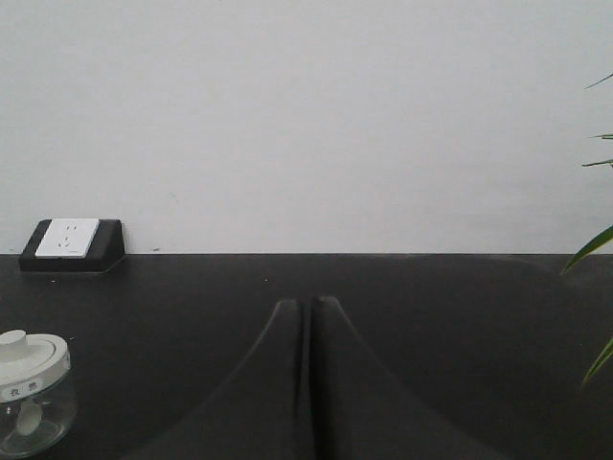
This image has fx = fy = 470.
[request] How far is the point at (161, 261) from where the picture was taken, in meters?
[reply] 0.862 m
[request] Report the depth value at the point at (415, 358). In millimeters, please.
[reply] 556 mm
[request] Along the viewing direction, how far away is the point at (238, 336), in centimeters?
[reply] 60.2 cm
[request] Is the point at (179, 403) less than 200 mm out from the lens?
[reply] no
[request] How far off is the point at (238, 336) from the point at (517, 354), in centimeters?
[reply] 33.7 cm
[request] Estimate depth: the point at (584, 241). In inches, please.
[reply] 35.4 in
